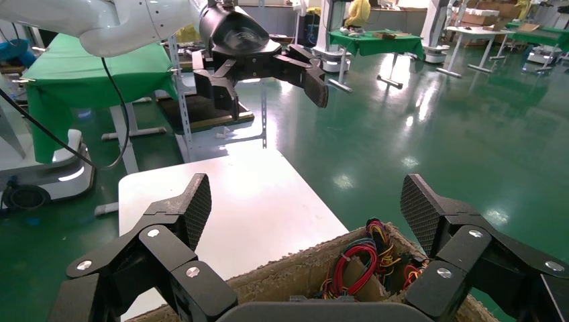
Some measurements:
Seen from the camera, pixel (542, 274) lies at a depth of 0.081 metres.
The estimated depth of pixel (509, 274) from the camera is 0.087 metres.
Pixel (21, 202) sits 1.633 metres from the camera.
Pixel (440, 237) sits 0.113 metres from the camera.
